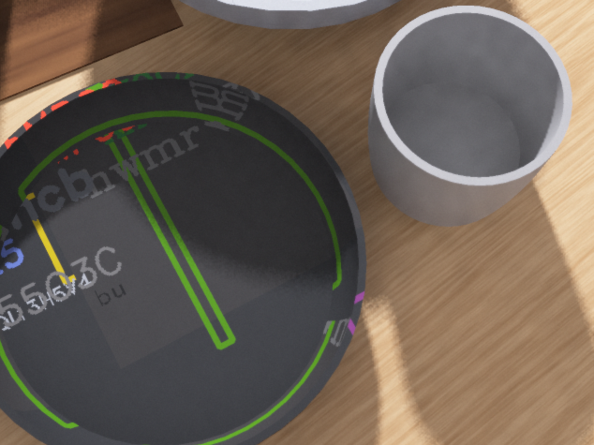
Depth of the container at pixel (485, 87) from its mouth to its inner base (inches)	1.4 inches
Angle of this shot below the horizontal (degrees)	71 degrees
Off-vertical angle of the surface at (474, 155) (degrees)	90 degrees
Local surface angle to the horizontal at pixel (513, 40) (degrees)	89 degrees
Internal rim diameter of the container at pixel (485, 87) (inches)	1.8 inches
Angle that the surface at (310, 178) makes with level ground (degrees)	60 degrees
